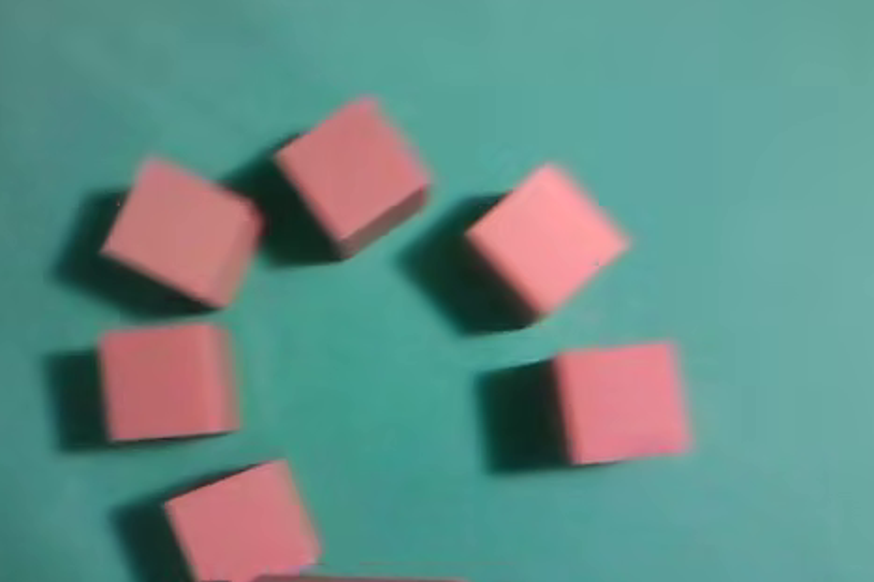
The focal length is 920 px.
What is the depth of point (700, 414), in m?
0.270
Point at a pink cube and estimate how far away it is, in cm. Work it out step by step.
Position in the image: (356, 173)
Endpoints: (321, 124), (393, 225)
Size in pixels = sqrt((393 - 321)^2 + (225 - 124)^2) = 124 px
Actual size ≈ 3.4 cm
Distance = focal length * actual size / size in pixels = 920 * 3.4 / 124 = 25.2 cm
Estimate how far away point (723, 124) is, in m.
0.276
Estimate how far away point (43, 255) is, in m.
0.283
